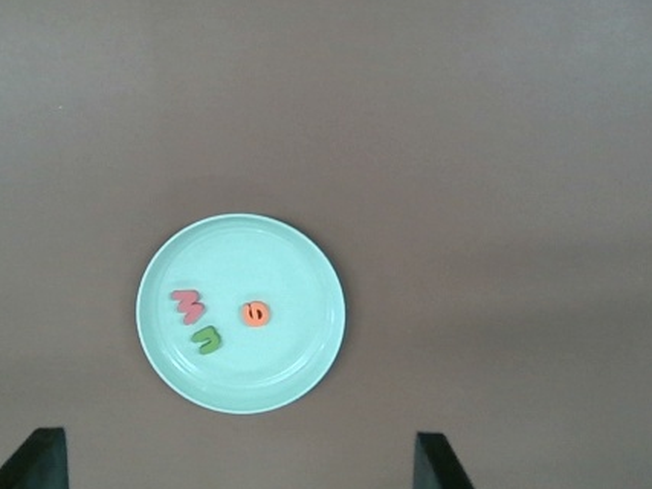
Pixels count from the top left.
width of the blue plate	19.7 cm.
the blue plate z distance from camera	58.7 cm.
